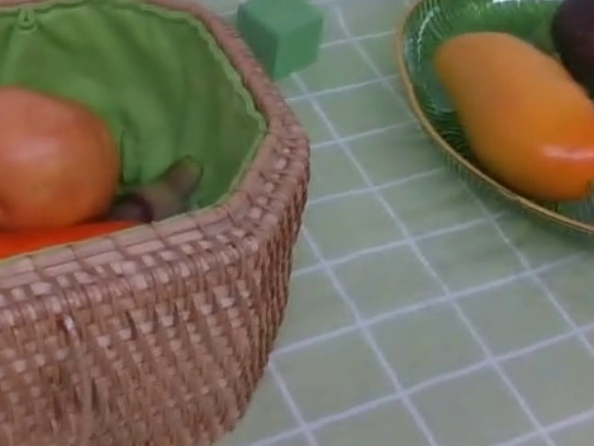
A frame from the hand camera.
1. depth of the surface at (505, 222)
The depth is 59.9 cm.
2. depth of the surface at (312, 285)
The depth is 55.4 cm.
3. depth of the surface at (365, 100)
The depth is 65.8 cm.
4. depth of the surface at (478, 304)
The depth is 55.7 cm.
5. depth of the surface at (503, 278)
The depth is 57.1 cm.
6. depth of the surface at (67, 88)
The depth is 49.2 cm.
